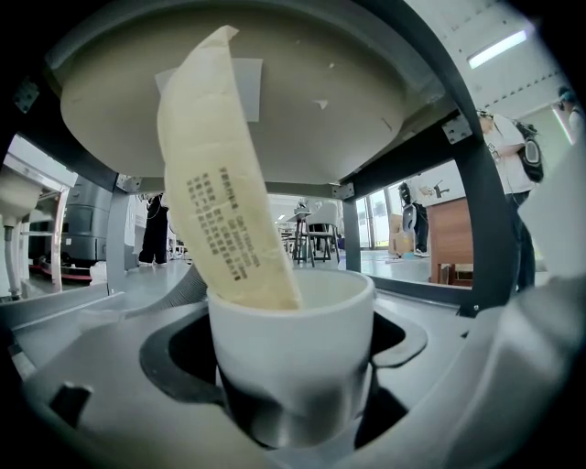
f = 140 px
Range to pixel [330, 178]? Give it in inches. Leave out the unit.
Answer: 9.5
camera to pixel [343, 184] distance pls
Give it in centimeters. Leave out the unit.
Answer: 40.8
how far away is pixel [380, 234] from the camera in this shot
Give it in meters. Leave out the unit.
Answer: 4.150
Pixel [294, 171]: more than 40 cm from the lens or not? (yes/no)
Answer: no
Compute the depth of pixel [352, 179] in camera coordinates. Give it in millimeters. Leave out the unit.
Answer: 384
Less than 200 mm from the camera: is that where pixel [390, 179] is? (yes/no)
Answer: no
